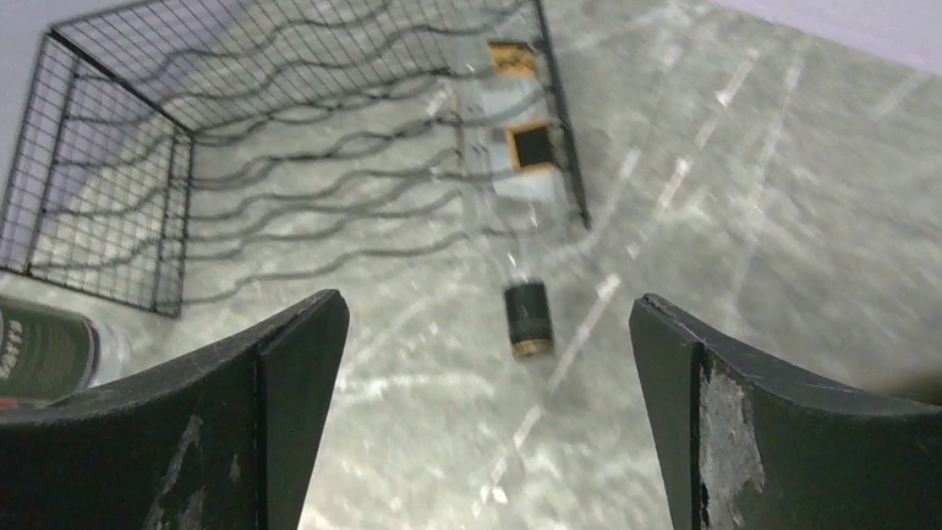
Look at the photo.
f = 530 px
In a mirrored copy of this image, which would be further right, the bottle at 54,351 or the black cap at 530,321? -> the bottle
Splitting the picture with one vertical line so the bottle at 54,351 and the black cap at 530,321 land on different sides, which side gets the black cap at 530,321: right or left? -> right
